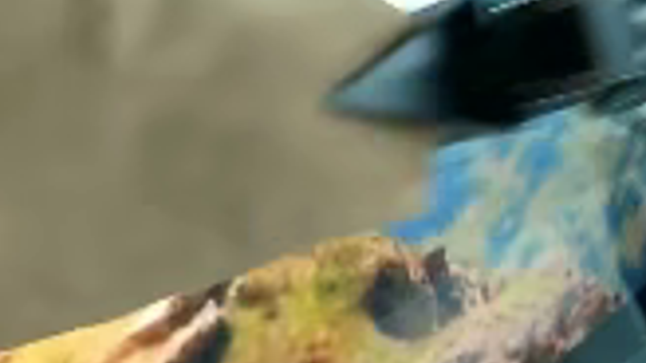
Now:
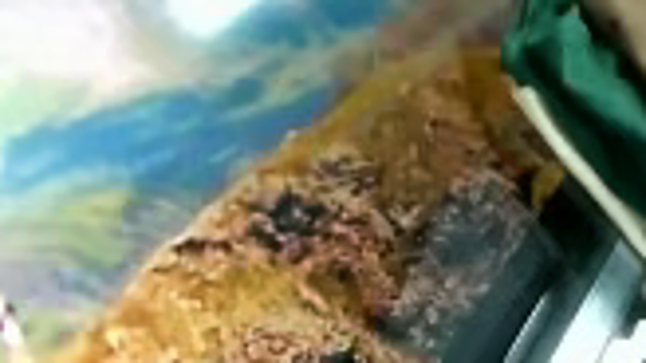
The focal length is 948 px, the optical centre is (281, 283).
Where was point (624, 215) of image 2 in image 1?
out of view
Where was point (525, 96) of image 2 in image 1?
out of view
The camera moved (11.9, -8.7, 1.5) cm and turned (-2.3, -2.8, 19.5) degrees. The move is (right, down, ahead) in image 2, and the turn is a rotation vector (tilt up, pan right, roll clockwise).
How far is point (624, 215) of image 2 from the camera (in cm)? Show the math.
Same point in image 1: out of view, so can't triangulate
Depth by eye ≈ 81.7 cm
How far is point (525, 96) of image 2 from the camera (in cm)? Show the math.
Same point in image 1: out of view, so can't triangulate
Depth by eye ≈ 76.9 cm
